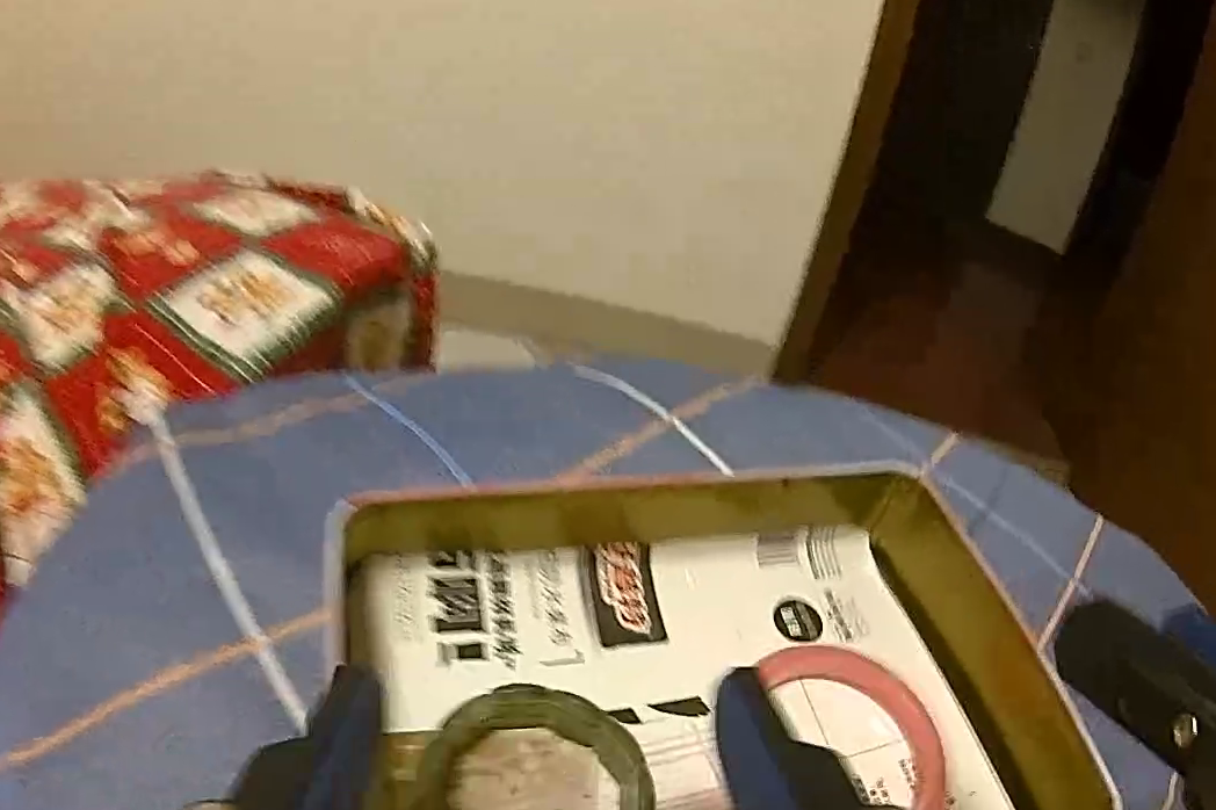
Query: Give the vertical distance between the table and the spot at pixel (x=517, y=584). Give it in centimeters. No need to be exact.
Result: It's 0 cm up.
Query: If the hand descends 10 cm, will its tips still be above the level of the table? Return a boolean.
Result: false
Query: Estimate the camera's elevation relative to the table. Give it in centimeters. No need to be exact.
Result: The camera is at 18 cm.
